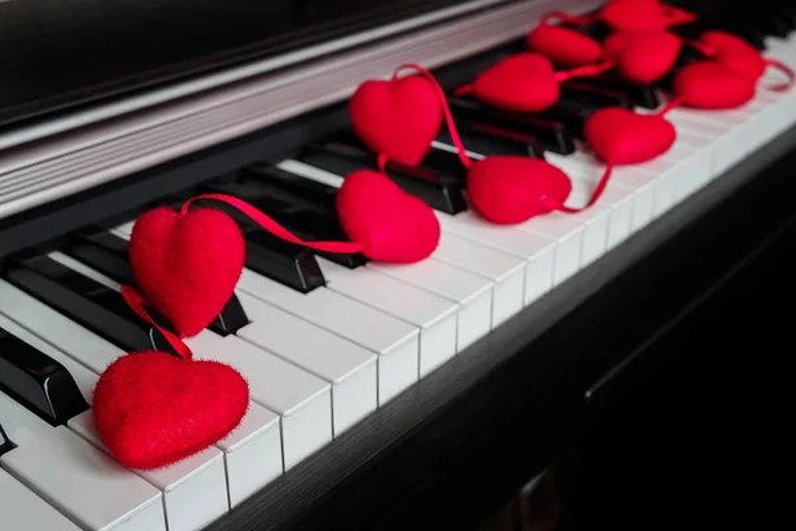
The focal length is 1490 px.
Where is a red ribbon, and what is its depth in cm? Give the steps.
Position in the image: (276, 226)
Endpoints: (194, 197), (361, 251)
Apparent span = √((361 − 194)² + (251 − 197)²) = 176 px
Physical span ≈ 6.3 cm
Depth = focal length × physical span / apparent span = 1490 × 6.3 / 176 = 53.3 cm
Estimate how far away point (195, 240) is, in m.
0.484
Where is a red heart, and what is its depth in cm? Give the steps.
Position in the image: (166, 408)
Endpoints: (94, 418), (248, 394)
Apparent span = √((248 − 94)² + (418 − 394)²) = 156 px
Physical span ≈ 4.6 cm
Depth = focal length × physical span / apparent span = 1490 × 4.6 / 156 = 43.9 cm
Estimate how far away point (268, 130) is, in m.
0.617
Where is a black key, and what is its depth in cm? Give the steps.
Position in the image: (121, 271)
Endpoints: (72, 238), (244, 325)
Apparent span = √((244 − 72)² + (325 − 238)²) = 193 px
Physical span ≈ 6.9 cm
Depth = focal length × physical span / apparent span = 1490 × 6.9 / 193 = 53.3 cm
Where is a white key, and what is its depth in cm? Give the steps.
Position in the image: (342, 324)
Endpoints: (128, 223), (417, 364)
Apparent span = √((417 − 128)² + (364 − 223)²) = 322 px
Physical span ≈ 10.8 cm
Depth = focal length × physical span / apparent span = 1490 × 10.8 / 322 = 50.0 cm
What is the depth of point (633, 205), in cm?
60.6
